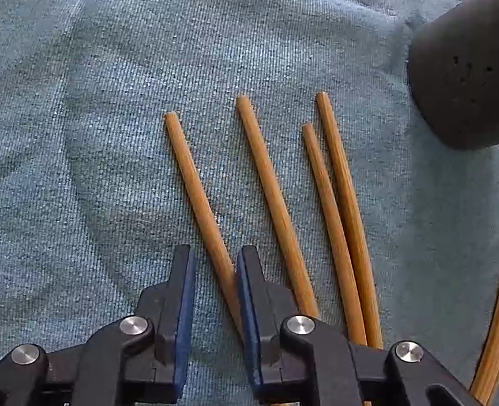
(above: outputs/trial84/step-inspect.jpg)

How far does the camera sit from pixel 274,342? roughly 7.7 cm
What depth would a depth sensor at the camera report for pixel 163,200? roughly 12.7 cm
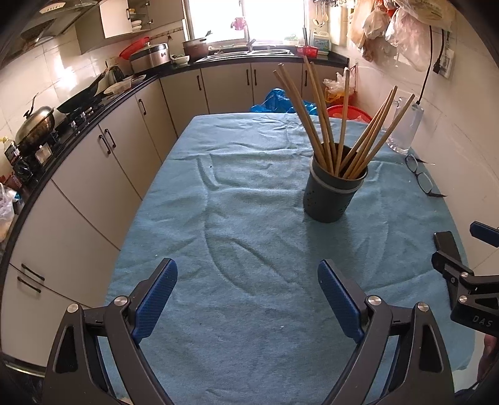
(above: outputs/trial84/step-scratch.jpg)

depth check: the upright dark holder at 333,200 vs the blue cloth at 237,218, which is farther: the blue cloth
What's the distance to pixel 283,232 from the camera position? roughly 28.3 cm
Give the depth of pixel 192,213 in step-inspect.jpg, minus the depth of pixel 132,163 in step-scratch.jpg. -90.2 cm
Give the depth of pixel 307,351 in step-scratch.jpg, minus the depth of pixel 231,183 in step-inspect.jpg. 3.9 cm
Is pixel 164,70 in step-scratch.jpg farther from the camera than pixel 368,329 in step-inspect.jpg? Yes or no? yes
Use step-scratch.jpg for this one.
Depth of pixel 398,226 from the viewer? roughly 26.8 cm
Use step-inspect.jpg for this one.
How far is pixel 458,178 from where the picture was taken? roughly 17.0 cm
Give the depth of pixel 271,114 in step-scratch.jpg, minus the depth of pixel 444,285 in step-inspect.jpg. 35.6 cm
